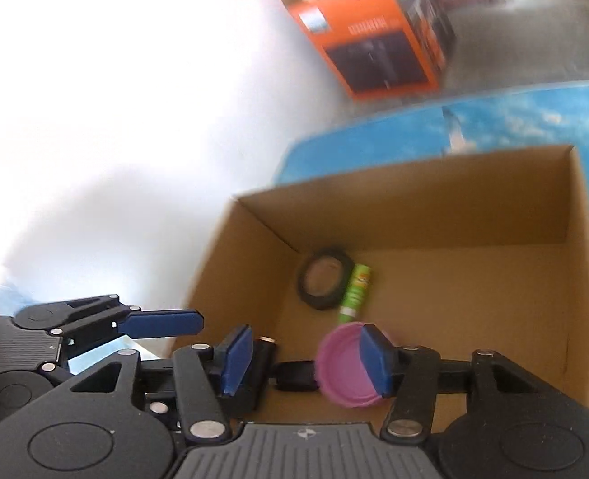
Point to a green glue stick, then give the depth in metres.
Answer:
(356, 291), 0.306 metres

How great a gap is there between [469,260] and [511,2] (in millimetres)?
1782

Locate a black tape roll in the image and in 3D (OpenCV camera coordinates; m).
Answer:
(325, 278), at (0.032, 0.039, 0.339)

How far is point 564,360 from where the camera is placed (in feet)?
0.57

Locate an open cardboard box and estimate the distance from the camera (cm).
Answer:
(423, 196), 24.0 cm

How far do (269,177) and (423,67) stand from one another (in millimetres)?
691

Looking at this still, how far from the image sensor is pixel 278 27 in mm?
1147

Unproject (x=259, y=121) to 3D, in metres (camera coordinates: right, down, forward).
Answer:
(-0.123, -0.411, 1.125)

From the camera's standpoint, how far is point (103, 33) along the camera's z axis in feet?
2.27

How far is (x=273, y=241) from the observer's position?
14.48 inches

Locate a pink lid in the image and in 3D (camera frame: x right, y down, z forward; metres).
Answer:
(342, 368), at (0.041, 0.110, 0.272)

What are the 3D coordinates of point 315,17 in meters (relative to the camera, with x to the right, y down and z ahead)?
(0.069, -0.808, 1.038)

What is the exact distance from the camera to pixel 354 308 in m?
0.30

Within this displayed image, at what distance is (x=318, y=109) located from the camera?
1.33m

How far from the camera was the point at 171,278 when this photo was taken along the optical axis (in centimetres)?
91.7

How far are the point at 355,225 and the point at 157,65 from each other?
33.57 inches

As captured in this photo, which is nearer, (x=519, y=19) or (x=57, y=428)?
(x=57, y=428)

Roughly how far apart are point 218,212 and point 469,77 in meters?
1.04

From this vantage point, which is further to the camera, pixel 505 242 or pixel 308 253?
pixel 308 253

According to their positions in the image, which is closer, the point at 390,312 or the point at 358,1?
the point at 390,312

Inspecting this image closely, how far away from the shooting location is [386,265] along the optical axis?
0.32m

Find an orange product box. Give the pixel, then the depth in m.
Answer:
(377, 34), 0.996 m
